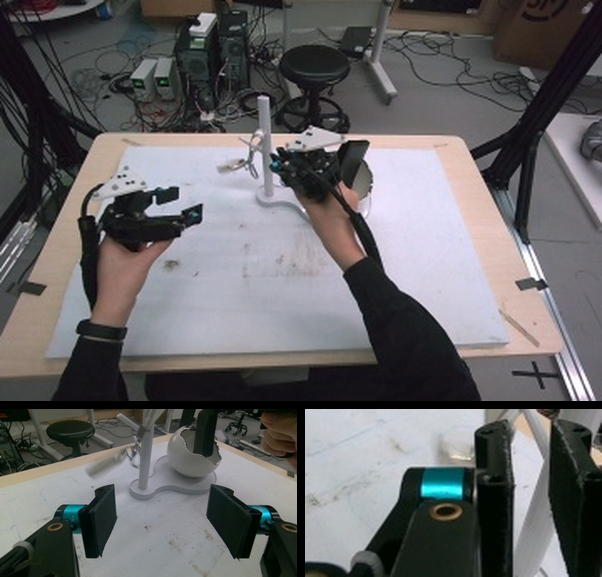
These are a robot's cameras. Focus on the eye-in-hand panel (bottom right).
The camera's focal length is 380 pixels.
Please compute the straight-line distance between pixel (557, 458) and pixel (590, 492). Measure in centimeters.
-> 2.3 centimeters.
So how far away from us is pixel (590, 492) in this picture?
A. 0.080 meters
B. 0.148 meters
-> A
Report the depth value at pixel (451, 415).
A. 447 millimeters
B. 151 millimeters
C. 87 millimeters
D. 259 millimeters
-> A
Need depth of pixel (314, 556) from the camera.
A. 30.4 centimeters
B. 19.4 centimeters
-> A
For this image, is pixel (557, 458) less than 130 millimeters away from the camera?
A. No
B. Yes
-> B
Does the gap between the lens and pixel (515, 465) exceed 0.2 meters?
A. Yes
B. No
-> A
